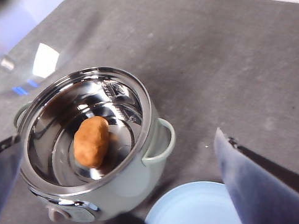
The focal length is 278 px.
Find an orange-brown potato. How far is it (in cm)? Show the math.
Pixel: (91, 142)
Edges: (85, 167), (97, 116)
Apparent size = sqrt((97 - 85)^2 + (167 - 116)^2) = 52 px
Real size ≈ 8.9 cm
Depth = focal length * real size / apparent size = 278 * 8.9 / 52 = 47.6 cm
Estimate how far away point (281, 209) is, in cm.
8.7
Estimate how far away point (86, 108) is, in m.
0.560
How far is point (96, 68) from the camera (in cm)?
50.8
